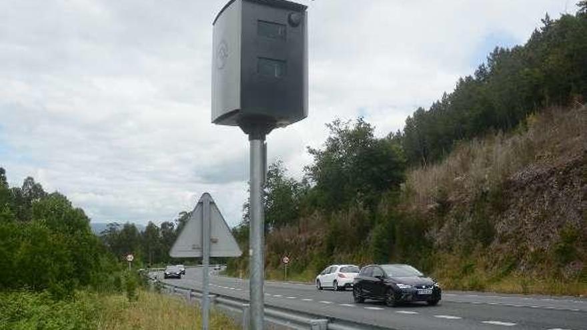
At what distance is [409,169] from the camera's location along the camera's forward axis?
60.9 metres

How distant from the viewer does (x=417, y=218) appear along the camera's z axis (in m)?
43.2

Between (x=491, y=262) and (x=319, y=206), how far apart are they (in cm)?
3678

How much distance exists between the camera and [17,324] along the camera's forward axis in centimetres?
1264

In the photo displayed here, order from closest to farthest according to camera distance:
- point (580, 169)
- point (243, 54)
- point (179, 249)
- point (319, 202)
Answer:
1. point (243, 54)
2. point (179, 249)
3. point (580, 169)
4. point (319, 202)

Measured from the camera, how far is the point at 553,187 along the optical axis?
34.1 metres

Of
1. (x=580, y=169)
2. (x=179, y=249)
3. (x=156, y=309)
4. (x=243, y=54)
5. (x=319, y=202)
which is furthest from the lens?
(x=319, y=202)

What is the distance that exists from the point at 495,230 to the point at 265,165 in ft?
97.9

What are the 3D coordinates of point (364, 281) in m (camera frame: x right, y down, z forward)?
(2.46, 4.02, 24.50)

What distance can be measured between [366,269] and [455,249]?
1447cm

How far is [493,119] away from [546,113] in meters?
22.3

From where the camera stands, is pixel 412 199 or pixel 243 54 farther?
pixel 412 199

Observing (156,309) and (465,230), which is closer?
(156,309)

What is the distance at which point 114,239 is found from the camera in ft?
261

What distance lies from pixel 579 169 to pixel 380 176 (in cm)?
2197

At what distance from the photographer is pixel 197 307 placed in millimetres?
17703

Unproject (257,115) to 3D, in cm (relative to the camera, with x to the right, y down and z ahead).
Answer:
(-39, -54, 762)

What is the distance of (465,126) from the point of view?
6950 centimetres

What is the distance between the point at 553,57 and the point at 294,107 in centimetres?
4661

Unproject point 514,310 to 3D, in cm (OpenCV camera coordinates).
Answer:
(579, 380, 1850)

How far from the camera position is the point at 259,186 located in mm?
8133

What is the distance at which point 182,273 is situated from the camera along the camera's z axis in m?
70.2
